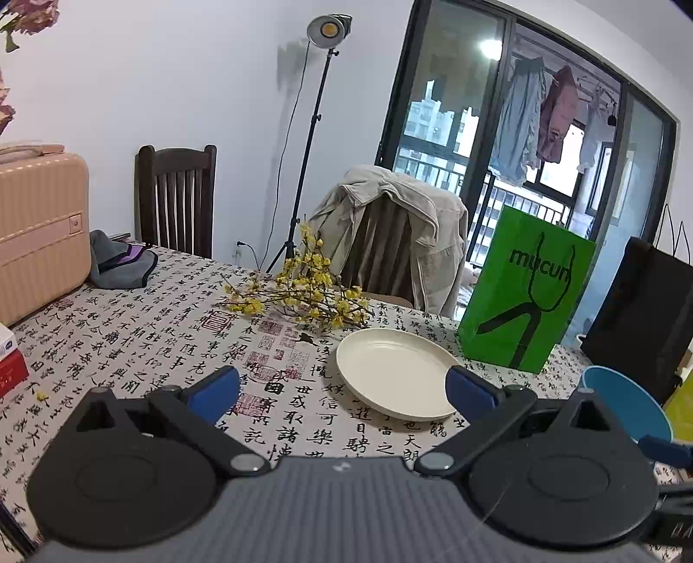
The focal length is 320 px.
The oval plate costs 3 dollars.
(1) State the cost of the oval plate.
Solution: 3 dollars
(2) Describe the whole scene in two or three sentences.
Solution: A table with a cloth printed in black characters and red seal marks fills much of a white-walled room, and it holds several items including an oval plate, yellow flowers and a pink suitcase. Dark wooden chairs stand behind it, one with a light jacket draped over it, next to a tall lamp on a stand. Through a sliding glass door, clothes hang on a balcony.
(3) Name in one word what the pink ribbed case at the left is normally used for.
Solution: Travel
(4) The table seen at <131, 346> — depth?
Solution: Along the camera's viewing axis, the table seen at <131, 346> is 38.5cm out.
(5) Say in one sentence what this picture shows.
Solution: A gripper with blue-padded fingers faces a table covered in a calligraphy-print cloth, with a plate, yellow flowers and a green bag on it.
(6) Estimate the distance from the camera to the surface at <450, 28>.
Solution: The surface at <450, 28> has a depth from the camera of 157.3cm.
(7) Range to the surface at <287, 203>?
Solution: The image puts the surface at <287, 203> at a depth of 179.4cm.
